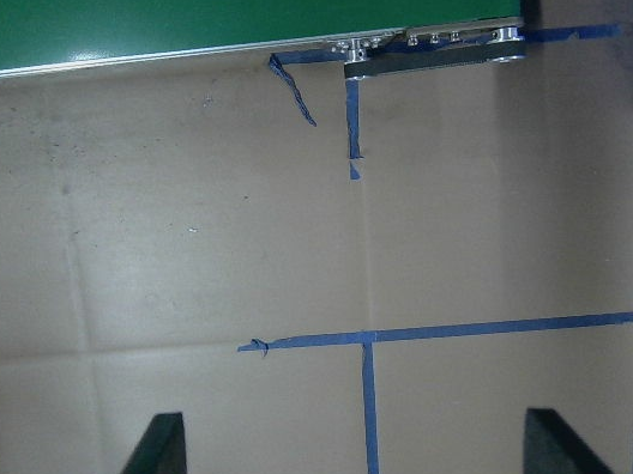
Give the depth of the point at column 573, row 320 relative to the camera.
1. 488 mm
2. 1194 mm
3. 763 mm
1
Give the depth of the point at column 314, row 266 relative to the camera.
1. 286 mm
2. 479 mm
2
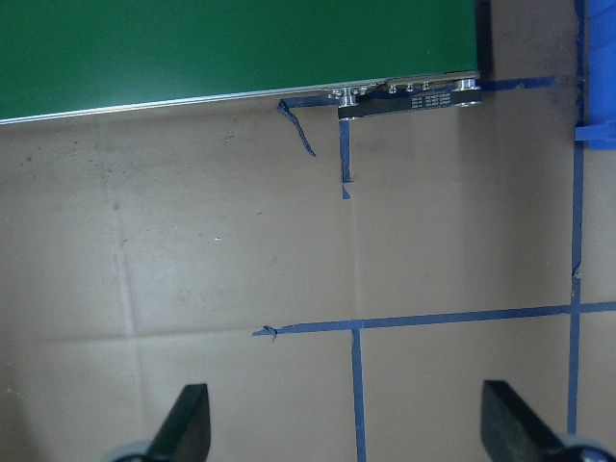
Give the depth of the point at column 227, row 153 relative to the camera.
1. 753 mm
2. 285 mm
3. 176 mm
4. 464 mm
4
Give the depth of the point at column 216, row 434 relative to the camera.
1. 116 mm
2. 517 mm
3. 1091 mm
4. 245 mm
2
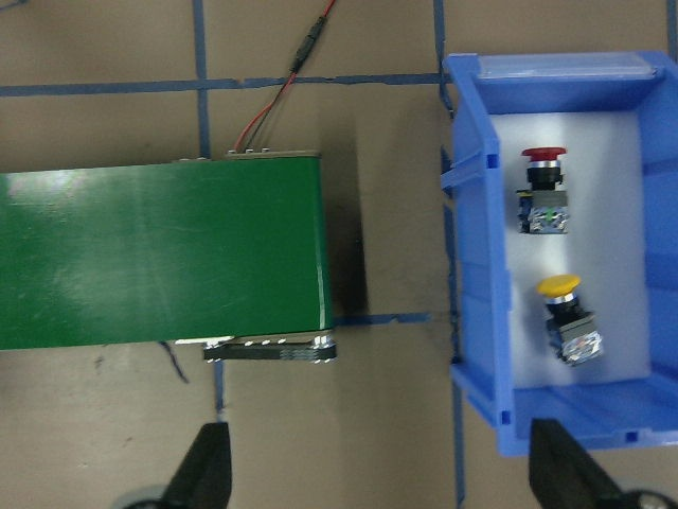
Give the depth of the point at column 601, row 142 relative to the camera.
1. 294 mm
2. 469 mm
2
Give the depth of the point at column 408, row 180 relative to the camera.
1. 766 mm
2. 1859 mm
3. 1193 mm
4. 492 mm
4
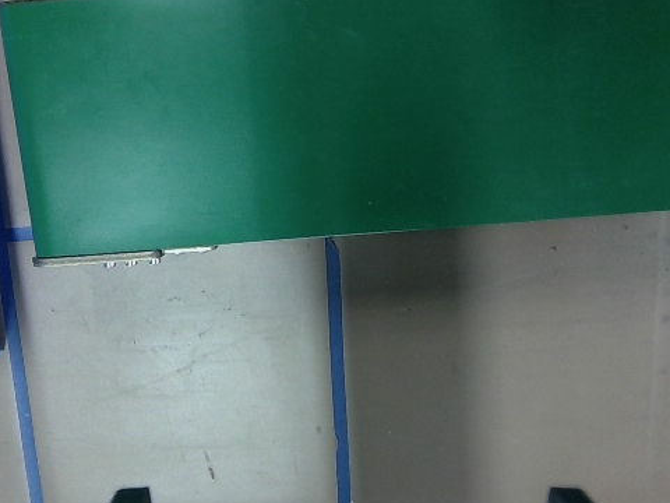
Give the depth of the point at column 641, row 241 relative to the camera.
1. 2227 mm
2. 480 mm
3. 4797 mm
4. 1034 mm
2
Give the depth of the point at column 552, row 317 relative to the camera.
1. 971 mm
2. 485 mm
2
